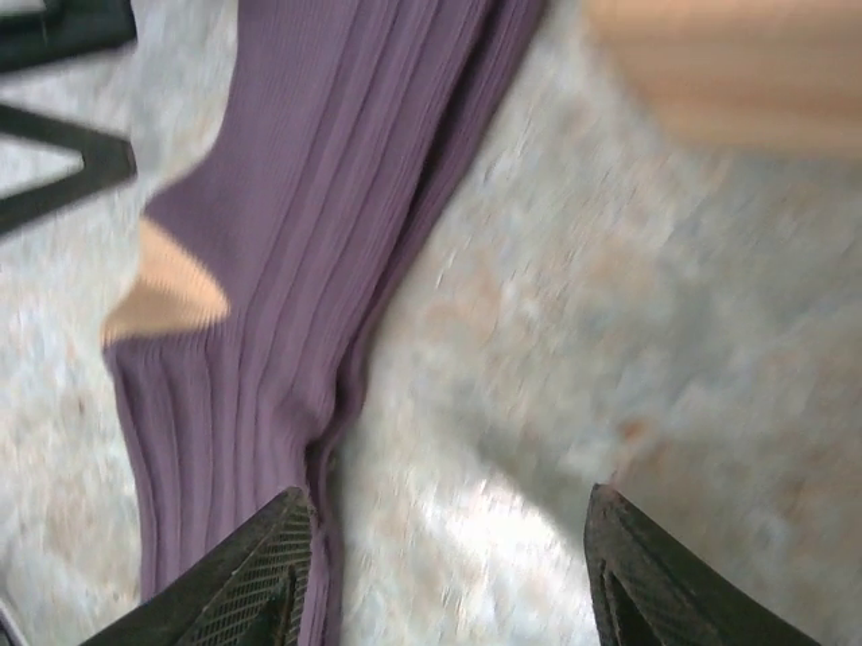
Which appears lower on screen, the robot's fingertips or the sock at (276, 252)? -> the robot's fingertips
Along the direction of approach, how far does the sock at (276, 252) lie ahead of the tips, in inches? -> 2.2 in
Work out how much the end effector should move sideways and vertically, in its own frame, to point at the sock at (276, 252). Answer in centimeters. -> left: 4.3 cm, up: 3.1 cm
